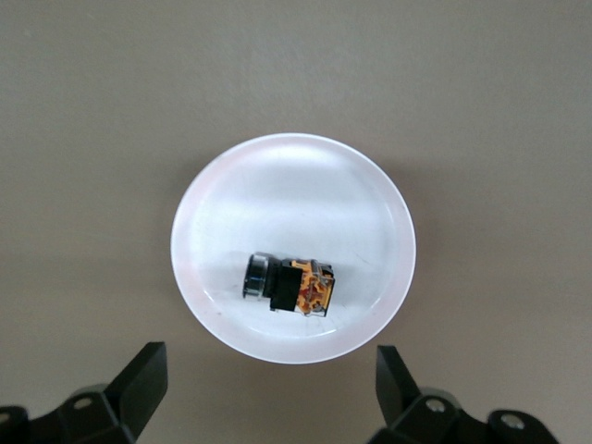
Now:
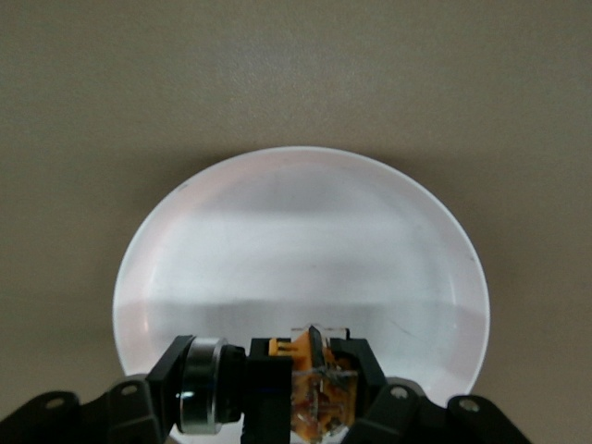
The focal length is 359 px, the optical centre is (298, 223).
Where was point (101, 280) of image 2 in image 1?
[160, 224]
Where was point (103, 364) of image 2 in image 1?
[158, 284]
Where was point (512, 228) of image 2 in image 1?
[436, 190]
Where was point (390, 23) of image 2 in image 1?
[352, 56]
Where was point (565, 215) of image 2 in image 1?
[470, 181]
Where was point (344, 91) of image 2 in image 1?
[323, 98]
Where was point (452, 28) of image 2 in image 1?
[392, 59]
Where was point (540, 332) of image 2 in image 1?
[457, 263]
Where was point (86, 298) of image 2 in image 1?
[149, 236]
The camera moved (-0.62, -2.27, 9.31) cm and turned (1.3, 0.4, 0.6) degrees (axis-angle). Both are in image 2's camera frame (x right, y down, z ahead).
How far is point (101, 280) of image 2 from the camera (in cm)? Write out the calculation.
Same point in image 1: (160, 224)
Lens distortion: small
Corrected for the turn = (160, 224) rotated by (-1.3, -0.4, -0.6) degrees = (157, 234)
Disparity in x = 157 - 101 = 56 px
Pixels from centre = 157 - 298 = -141 px
Depth = (focal length · move right - pixels from centre · move ahead) / disparity = (359 · (-0.62) - (-141) · 9.31) / 56 = (-222.58 - (-1312.71)) / 56 = 1090.13 / 56 = 19.5 cm
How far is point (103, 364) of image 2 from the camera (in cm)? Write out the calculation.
Same point in image 1: (158, 284)
Lens distortion: small
Corrected for the turn = (158, 284) rotated by (-1.3, -0.4, -0.6) degrees = (155, 294)
Disparity in y = 294 - 364 = -70 px
Pixels from centre = 294 - 223 = 71 px
Depth = (focal length · move down - pixels from centre · move ahead) / disparity = (359 · (-2.27) - 71 · 9.31) / (-70) = (-814.93 - 661.01) / (-70) = -1475.94 / (-70) = 21.1 cm
